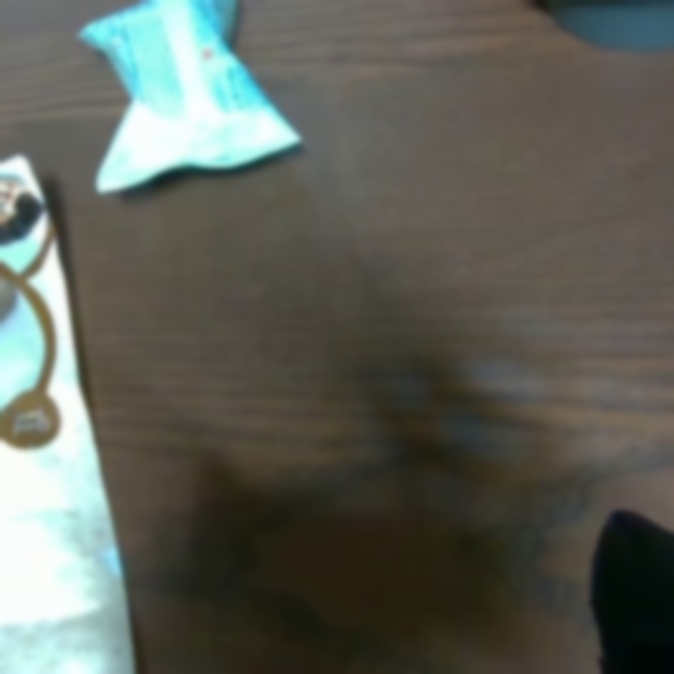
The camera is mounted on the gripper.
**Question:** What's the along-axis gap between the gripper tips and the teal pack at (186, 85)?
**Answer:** 0.208 meters

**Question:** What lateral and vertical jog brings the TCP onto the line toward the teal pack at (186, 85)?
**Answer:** left by 0.025 meters, then up by 0.055 meters

